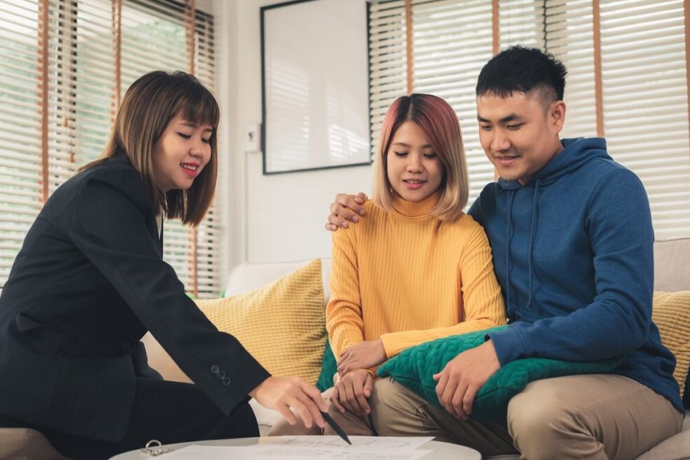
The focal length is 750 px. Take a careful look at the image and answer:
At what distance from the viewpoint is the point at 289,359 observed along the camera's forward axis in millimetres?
2471

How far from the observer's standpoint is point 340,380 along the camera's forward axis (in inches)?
66.1

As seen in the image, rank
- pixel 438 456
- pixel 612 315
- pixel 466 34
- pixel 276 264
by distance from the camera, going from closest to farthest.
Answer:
1. pixel 438 456
2. pixel 612 315
3. pixel 276 264
4. pixel 466 34

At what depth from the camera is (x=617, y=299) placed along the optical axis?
1480 mm

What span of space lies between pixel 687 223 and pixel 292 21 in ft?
7.00

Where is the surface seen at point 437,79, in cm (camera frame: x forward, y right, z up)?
(358, 44, 71)

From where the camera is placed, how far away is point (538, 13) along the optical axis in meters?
3.40

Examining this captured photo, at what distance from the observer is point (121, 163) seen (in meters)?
1.59

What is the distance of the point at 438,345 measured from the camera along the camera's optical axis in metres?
1.53

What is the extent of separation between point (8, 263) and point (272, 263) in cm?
106

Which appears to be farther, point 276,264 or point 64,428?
point 276,264

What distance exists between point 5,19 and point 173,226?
4.04 ft

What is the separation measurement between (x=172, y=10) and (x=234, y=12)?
0.37 m

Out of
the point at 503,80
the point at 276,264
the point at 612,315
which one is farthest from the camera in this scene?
the point at 276,264

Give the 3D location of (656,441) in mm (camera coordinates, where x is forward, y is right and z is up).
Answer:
(1566, 647, -439)

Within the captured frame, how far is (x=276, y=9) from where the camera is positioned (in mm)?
3942

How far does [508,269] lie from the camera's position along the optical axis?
178 centimetres

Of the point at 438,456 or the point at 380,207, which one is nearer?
the point at 438,456

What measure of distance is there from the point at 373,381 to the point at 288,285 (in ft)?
3.06

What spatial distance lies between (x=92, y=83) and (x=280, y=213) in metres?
1.10

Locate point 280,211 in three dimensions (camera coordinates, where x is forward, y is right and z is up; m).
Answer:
(3.86, -0.33, 0.09)

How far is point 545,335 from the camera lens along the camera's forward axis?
1456mm

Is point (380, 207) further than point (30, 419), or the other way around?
point (380, 207)
